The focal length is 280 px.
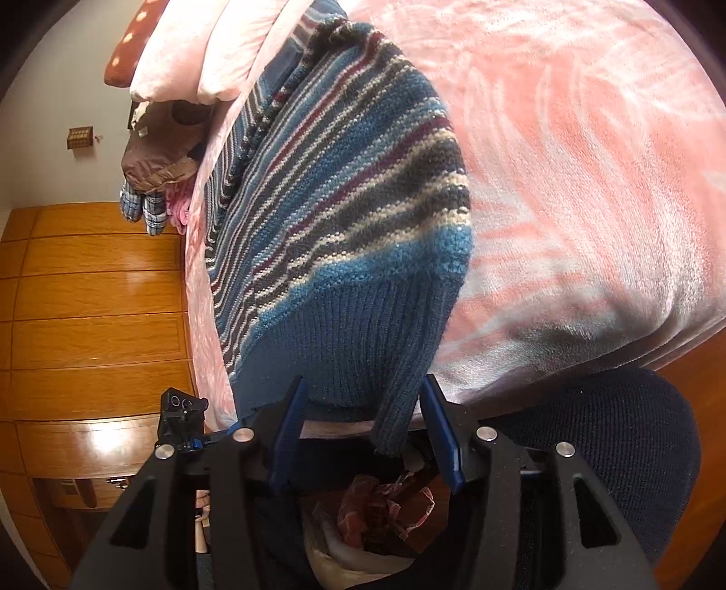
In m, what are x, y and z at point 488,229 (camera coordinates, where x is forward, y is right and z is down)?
(0.108, 0.054, -0.034)

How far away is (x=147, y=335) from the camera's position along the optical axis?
1606mm

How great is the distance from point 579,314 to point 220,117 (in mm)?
983

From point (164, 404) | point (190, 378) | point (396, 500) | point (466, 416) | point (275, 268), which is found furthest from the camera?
point (190, 378)

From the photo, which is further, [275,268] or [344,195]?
[275,268]

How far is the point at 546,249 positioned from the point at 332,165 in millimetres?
167

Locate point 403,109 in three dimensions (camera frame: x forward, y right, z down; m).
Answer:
(0.136, 0.024, -0.121)

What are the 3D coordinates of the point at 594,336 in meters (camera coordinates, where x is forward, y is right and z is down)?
(0.088, 0.099, 0.012)

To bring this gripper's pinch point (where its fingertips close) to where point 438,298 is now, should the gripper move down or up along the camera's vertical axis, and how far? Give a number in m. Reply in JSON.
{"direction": "up", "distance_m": 0.041}

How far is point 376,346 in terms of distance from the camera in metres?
0.133

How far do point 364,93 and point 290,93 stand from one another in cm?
16.6

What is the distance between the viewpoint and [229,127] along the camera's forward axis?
51.6 centimetres

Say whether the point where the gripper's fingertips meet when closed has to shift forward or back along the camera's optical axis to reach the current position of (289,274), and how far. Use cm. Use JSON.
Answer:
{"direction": "forward", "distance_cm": 11.4}

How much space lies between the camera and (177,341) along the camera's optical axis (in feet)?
5.757

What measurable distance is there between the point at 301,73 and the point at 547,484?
380 millimetres

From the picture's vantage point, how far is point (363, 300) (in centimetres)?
14.3

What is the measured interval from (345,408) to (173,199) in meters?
1.298

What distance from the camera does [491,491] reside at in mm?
46

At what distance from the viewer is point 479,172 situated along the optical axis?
0.364 feet

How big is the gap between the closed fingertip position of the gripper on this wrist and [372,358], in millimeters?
14

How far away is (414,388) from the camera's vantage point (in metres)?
0.112

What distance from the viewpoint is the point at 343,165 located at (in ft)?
0.615

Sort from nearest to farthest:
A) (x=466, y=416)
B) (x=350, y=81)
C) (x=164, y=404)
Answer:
(x=466, y=416)
(x=350, y=81)
(x=164, y=404)

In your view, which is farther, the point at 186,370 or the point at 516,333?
the point at 186,370

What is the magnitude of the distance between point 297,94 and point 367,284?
265mm

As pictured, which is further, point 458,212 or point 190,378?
point 190,378

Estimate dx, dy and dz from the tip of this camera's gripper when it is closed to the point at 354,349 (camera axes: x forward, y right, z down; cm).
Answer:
(1.6, -0.6, -1.5)
